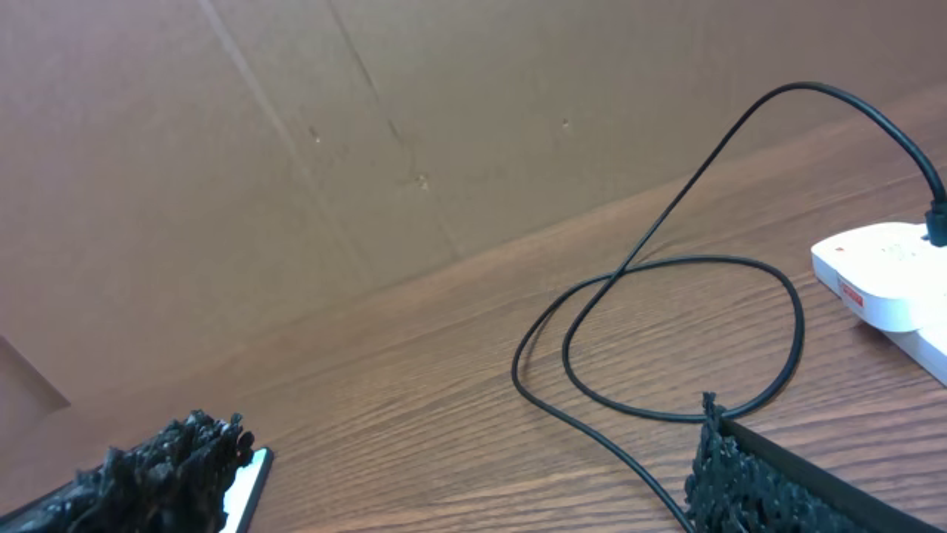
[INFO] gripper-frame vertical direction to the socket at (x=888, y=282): down
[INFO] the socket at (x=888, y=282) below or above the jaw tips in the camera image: above
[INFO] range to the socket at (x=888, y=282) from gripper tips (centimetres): 27
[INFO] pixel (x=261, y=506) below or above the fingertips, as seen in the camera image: below
